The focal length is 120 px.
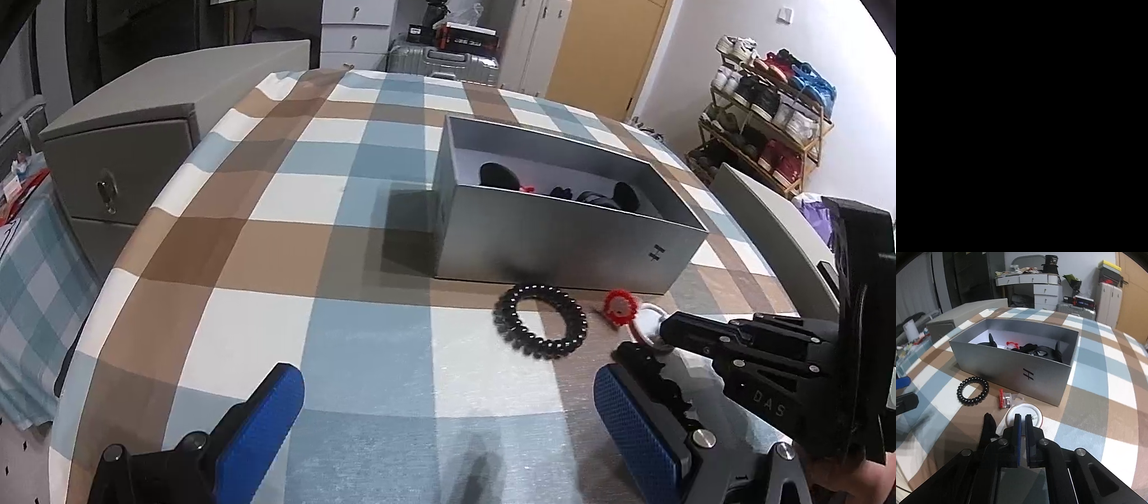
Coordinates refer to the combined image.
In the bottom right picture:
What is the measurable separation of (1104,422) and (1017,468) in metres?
0.119

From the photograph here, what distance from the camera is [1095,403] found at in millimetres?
139

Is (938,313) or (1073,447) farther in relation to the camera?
(938,313)

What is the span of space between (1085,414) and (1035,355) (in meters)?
0.109

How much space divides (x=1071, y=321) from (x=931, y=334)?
78.7cm

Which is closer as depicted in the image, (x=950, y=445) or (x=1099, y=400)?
(x=950, y=445)

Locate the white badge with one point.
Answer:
(1026, 413)

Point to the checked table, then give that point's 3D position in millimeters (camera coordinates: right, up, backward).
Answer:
[1107,387], at (137, -13, -157)

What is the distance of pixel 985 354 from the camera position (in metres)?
0.139

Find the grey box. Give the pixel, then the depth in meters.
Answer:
[1012, 366], 0.131 meters

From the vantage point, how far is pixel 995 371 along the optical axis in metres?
0.153

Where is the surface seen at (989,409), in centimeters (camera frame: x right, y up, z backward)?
(-4.2, -3.9, -14.5)

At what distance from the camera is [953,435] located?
118 millimetres

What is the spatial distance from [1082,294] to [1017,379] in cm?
173.1

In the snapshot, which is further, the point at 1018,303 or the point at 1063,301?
the point at 1018,303

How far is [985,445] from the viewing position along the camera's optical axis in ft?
0.340

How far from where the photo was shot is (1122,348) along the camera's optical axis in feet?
0.809

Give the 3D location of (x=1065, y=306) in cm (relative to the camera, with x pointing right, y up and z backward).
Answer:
(48.8, 82.5, -111.7)

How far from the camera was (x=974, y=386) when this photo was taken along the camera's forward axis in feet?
0.568

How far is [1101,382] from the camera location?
6.52 inches
